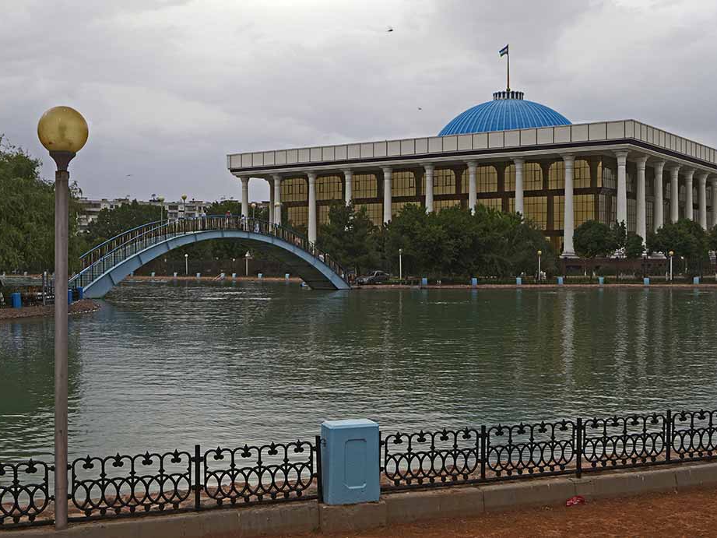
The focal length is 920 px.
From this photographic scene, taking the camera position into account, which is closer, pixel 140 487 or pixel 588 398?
pixel 140 487

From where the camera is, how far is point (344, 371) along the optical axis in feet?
68.6

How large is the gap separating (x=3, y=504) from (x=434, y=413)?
24.8ft

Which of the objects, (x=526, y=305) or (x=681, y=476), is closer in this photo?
(x=681, y=476)

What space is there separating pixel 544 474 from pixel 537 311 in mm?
34888

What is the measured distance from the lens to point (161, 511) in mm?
8441

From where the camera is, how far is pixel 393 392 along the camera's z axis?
17592 mm

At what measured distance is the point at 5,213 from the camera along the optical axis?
128 feet

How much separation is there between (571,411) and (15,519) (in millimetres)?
9662

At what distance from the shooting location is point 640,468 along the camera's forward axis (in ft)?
33.5

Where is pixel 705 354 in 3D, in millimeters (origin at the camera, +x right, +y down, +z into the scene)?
(9133, 2253, 24199)

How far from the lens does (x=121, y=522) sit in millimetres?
8223

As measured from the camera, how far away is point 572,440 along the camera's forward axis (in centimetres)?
997

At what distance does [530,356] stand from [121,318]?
22.2 metres

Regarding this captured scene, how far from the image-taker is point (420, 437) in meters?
8.96

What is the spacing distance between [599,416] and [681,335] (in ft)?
56.1

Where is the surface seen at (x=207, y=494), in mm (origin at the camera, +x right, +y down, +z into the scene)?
(-1471, 2199, 8972)

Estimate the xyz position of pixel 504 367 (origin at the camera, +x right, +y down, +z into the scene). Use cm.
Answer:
(342, 229, 2148)

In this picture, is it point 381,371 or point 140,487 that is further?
point 381,371

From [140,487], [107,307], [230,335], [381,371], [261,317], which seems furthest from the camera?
[107,307]

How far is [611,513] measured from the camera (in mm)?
9182

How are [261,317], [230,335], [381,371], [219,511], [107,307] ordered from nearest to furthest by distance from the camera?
[219,511]
[381,371]
[230,335]
[261,317]
[107,307]

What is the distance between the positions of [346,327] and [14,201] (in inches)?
629
